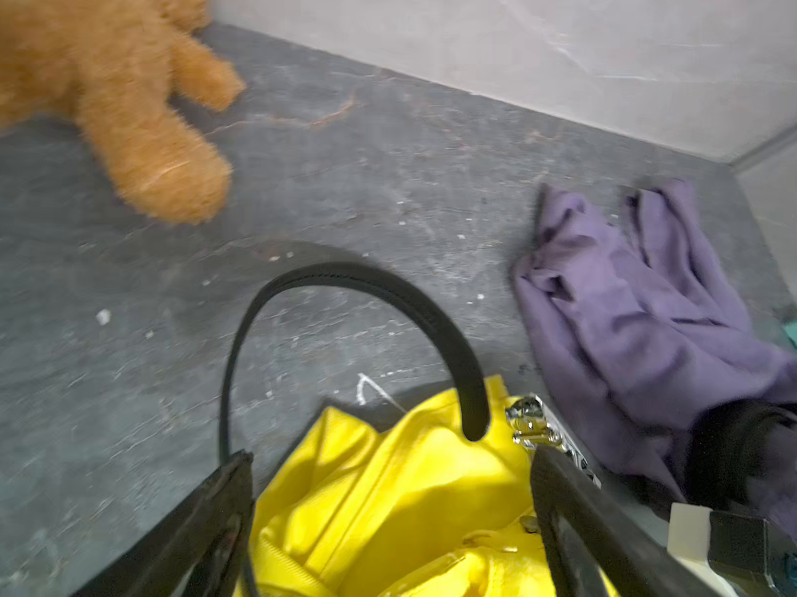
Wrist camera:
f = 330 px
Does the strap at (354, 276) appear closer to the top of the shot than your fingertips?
yes
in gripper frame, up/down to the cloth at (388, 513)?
down by 0.147 meters
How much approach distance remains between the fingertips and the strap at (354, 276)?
approx. 0.233 meters
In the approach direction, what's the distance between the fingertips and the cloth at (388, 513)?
approx. 0.076 meters
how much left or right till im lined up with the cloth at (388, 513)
left by 0.005 meters
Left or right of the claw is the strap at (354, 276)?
left
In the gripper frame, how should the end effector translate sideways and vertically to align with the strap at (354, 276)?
left by 0.040 meters, down by 0.053 meters
